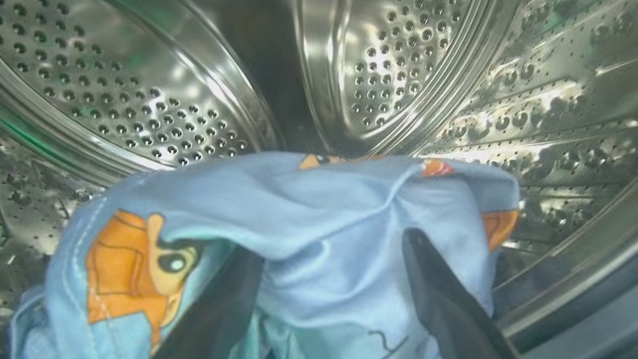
- Can you tell how much farther the camera is from the spot at [406, 109] than from the spot at [416, 8]?
- Just about 5.1 centimetres.
- I'm trying to tell which is farther from the camera, the spot at [244, 59] or the spot at [200, 151].
- Probably the spot at [200, 151].
- how far away is the spot at [108, 67] from the spot at [416, 8]
- Just about 29.5 centimetres.
- Tell me the distance from the viewpoint to the spot at [108, 67].
- Roughly 30.9 centimetres.
- Is the spot at [569, 352] more distant from the camera than 5.2 centimetres? (yes/no)
- yes
- Range to the spot at [477, 108]?
- Somewhere near 32.6 centimetres.
- If I drew a straight line from the spot at [477, 108] to the spot at [244, 59], how long would it be?
- approx 23.2 centimetres
